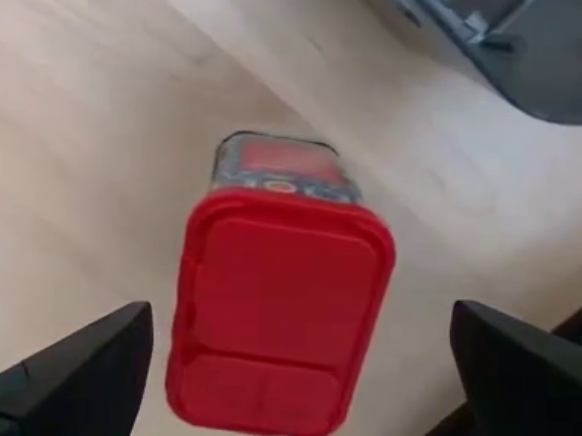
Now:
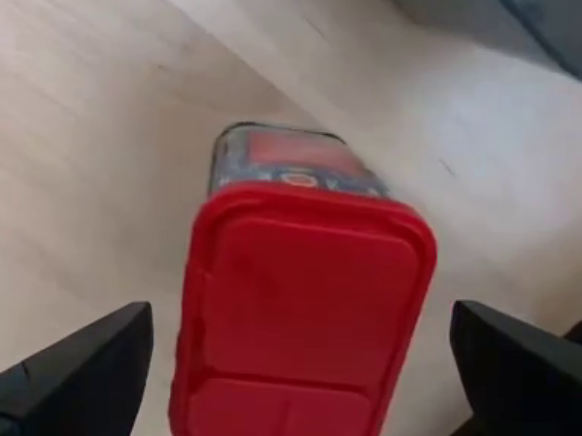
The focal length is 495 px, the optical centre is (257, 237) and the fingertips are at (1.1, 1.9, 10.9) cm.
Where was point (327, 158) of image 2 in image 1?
[311, 168]
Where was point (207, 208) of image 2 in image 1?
[198, 209]
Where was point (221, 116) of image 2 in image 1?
[227, 123]
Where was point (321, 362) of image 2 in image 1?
[296, 343]
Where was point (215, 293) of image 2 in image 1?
[204, 282]
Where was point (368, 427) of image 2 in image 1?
[338, 403]
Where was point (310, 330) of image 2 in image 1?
[287, 316]
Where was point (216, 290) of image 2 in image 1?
[206, 279]
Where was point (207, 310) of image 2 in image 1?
[198, 296]
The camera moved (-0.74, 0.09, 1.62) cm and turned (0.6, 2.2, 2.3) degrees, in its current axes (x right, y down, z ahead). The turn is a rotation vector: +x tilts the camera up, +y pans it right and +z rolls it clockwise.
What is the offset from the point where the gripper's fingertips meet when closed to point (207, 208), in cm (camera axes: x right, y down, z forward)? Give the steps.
In image 1: (198, 209)
Lens distortion: small
Without the rotation = (198, 209) rotated by (-0.6, -2.2, -2.3) degrees = (178, 217)
Disparity in x = 178 − 207 = -29 px
Pixels from centre = 178 − 257 = -79 px
Depth = (focal length × move right − pixels from centre × move ahead) ÷ disparity = (495 × (-0.74) − (-79) × 1.62) ÷ (-29) = (-366.3 − (-127.98)) ÷ (-29) = -238.32 ÷ (-29) = 8.2 cm
Right of the camera = (x − centre x) × depth ÷ focal length = (207 − 257) × 8.2 ÷ 495 = -0.8 cm
Down from the camera = (y − centre y) × depth ÷ focal length = (208 − 237) × 8.2 ÷ 495 = -0.5 cm
From the fingertips = (right, down, depth) − fingertips = (-0.8, -0.5, 8.2) − (1.1, 1.9, 10.9) = (-1.9, -2.4, -2.7) cm
If I closed now, would that point be between the fingertips? no
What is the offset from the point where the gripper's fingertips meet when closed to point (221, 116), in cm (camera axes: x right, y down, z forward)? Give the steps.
In image 1: (227, 123)
Lens distortion: small
Without the rotation = (227, 123) rotated by (-0.6, -2.2, -2.3) degrees = (204, 130)
Disparity in x = 204 − 221 = -17 px
Pixels from centre = 204 − 257 = -53 px
Depth = (focal length × move right − pixels from centre × move ahead) ÷ disparity = (495 × (-0.74) − (-53) × 1.62) ÷ (-17) = (-366.3 − (-85.86)) ÷ (-17) = -280.44 ÷ (-17) = 16.5 cm
Right of the camera = (x − centre x) × depth ÷ focal length = (221 − 257) × 16.5 ÷ 495 = -1.2 cm
Down from the camera = (y − centre y) × depth ÷ focal length = (116 − 237) × 16.5 ÷ 495 = -4.0 cm
From the fingertips = (right, down, depth) − fingertips = (-1.2, -4.0, 16.5) − (1.1, 1.9, 10.9) = (-2.3, -5.9, 5.6) cm
If I closed now, would that point be between the fingertips? no
